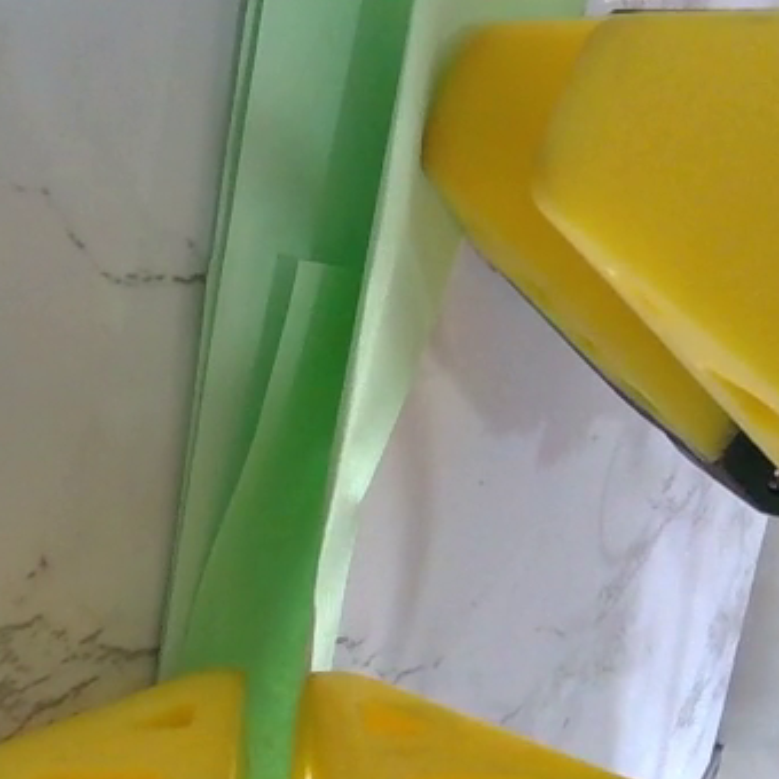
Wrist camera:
(1) The pale green paper near x=308, y=351 is the target. How far do I shift sideways and vertically to align?
Solution: 0.003 m to the right, 0.035 m up
(2) How much more forward travel do the fingers need to be level with the pale green paper near x=308, y=351?
Solution: About 0.017 m
